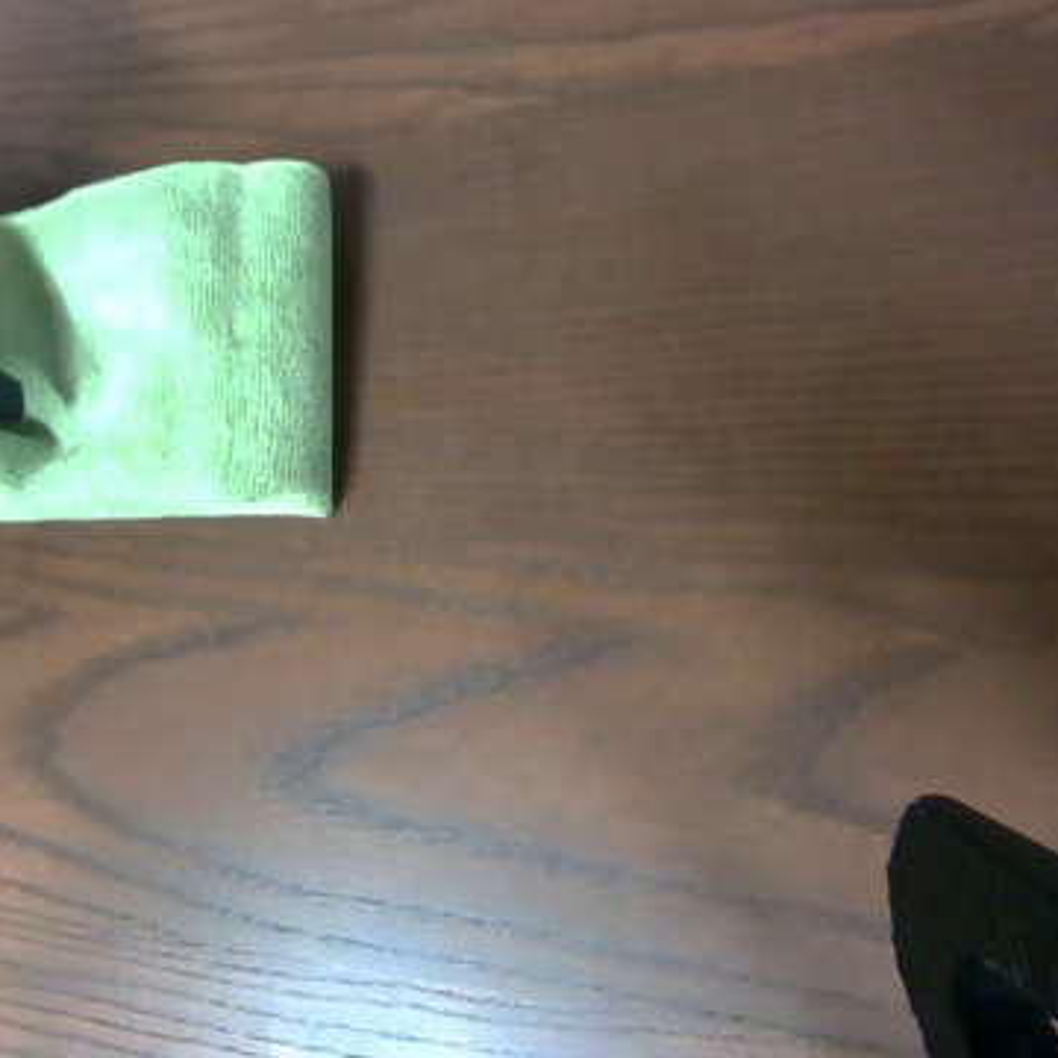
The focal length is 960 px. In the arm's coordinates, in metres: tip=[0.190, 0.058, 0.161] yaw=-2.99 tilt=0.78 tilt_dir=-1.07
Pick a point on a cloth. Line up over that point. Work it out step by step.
Cloth: pixel (136, 295)
Spot straight below the gripper: (624, 836)
Error right in the picture ≈ -0.136 m
Error up in the picture ≈ 0.161 m
Picture right, in the arm's axes = (cos(yaw), sin(yaw)) = (cos(-2.99), sin(-2.99)) = (-0.989, -0.151)
Picture up, in the arm's axes = (-sin(yaw), cos(yaw)) = (0.151, -0.989)
Move = error right × picture right + error up × picture up = -0.136 × (-0.989, -0.151) + 0.161 × (0.151, -0.989) = (0.159, -0.139) m
Target = tip + move = (0.190, 0.058) + (0.159, -0.139) = (0.349, -0.081) m
Distance to move = √(0.159² + (-0.139)²) = 0.211 m
Lined up to begin with (within 0.02 m)? 0.211 ≥ 0.02, so no
